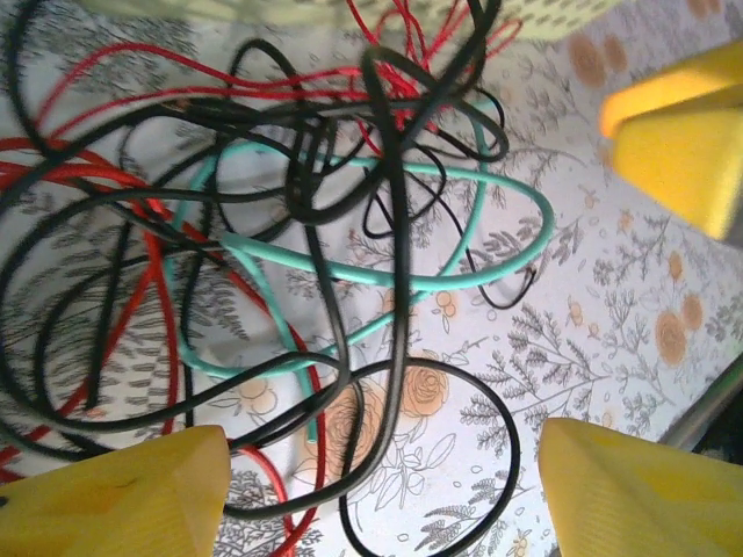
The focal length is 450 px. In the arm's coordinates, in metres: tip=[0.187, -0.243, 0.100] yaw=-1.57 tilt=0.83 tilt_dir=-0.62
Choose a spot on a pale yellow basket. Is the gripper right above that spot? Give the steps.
Pale yellow basket: at (550, 20)
Where the gripper would land: (259, 412)
Gap right in the picture ≈ 0.148 m
Gap up in the picture ≈ 0.204 m
Picture right, in the arm's axes = (cos(yaw), sin(yaw)) = (cos(-1.57), sin(-1.57)) = (0.001, -1.000)
Picture up, in the arm's axes = (-sin(yaw), cos(yaw)) = (1.000, 0.001)
Move = gap right × picture right + gap up × picture up = 0.148 × (0.001, -1.000) + 0.204 × (1.000, 0.001) = (0.204, -0.148) m
Goal = tip + move = (0.187, -0.243) + (0.204, -0.148) = (0.391, -0.391) m
Length of the move = √(0.204² + (-0.148)²) = 0.252 m
Lined up (within 0.02 m)? 0.252 ≥ 0.02, so no
